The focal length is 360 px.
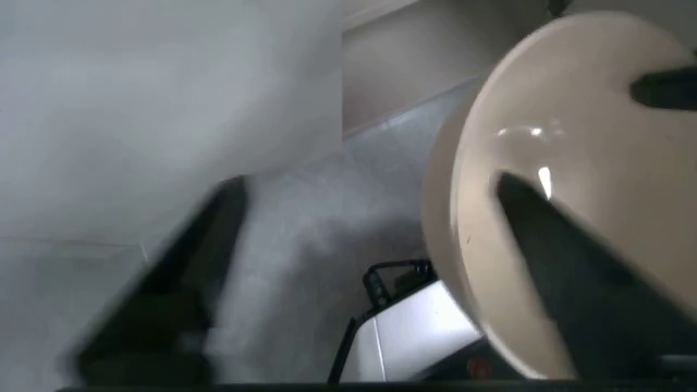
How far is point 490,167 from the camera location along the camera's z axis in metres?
0.179

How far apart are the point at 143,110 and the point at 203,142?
95 mm

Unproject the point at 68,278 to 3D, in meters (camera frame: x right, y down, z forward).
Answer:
(-0.361, 0.101, 0.453)

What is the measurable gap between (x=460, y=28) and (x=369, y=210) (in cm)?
36.2

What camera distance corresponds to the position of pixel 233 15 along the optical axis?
0.215 metres

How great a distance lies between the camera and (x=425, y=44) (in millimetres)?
614

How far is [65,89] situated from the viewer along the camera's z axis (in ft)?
0.668

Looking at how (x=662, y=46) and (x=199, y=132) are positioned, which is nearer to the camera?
(x=662, y=46)

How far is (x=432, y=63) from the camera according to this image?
61.0 centimetres

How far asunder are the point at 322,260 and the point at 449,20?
48.7 cm

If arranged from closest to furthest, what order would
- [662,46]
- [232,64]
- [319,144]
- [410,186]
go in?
[662,46] < [232,64] < [319,144] < [410,186]

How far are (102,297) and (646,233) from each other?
61.4 cm

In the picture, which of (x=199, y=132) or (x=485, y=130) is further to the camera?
(x=199, y=132)

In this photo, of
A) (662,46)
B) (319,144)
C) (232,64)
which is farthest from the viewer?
(319,144)

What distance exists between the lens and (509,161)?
0.180 metres

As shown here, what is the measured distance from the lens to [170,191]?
426 millimetres

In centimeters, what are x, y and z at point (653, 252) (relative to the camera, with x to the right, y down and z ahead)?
(13.8, 2.4, 15.9)

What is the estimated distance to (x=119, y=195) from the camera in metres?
0.369

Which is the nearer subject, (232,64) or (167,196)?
(232,64)

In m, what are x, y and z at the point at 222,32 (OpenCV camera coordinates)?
(-0.079, -0.105, 0.223)

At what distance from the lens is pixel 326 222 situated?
2.240 ft

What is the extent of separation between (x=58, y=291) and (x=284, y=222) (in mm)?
348

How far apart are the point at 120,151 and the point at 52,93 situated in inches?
3.82
